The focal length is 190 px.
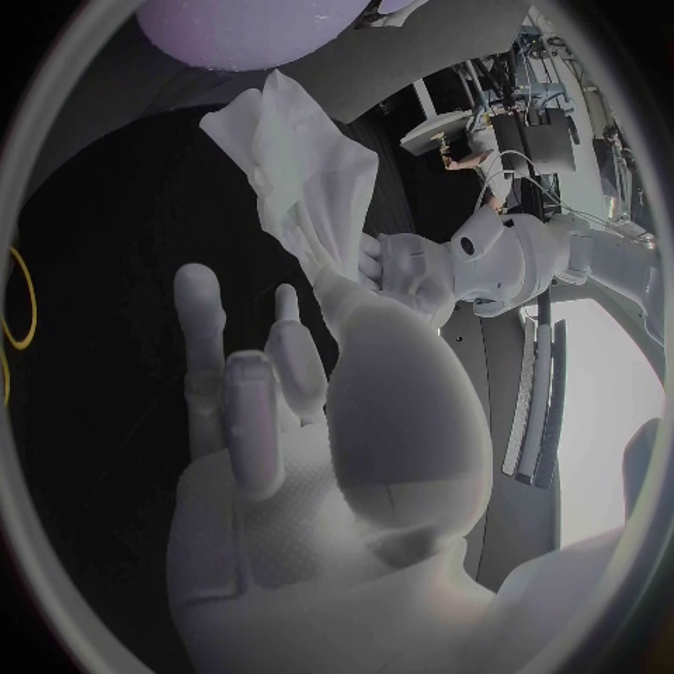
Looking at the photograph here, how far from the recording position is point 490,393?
1221 millimetres

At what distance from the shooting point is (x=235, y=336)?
521mm

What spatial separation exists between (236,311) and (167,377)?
0.249m

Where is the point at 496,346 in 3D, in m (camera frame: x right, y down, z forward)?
(1.655, 0.080, 1.473)

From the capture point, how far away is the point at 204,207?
435 millimetres

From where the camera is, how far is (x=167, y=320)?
370 mm

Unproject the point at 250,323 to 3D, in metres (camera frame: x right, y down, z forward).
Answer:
(-0.254, -0.032, 0.565)

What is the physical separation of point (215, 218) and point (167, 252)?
169mm

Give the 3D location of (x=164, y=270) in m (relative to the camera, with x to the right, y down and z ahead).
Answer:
(-0.423, -0.135, 0.360)

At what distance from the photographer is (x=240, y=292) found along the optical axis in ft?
1.771

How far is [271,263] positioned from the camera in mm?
634

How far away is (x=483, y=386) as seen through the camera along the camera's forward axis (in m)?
1.300

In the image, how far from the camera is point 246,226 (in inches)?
21.77

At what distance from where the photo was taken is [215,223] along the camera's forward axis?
1.535 ft
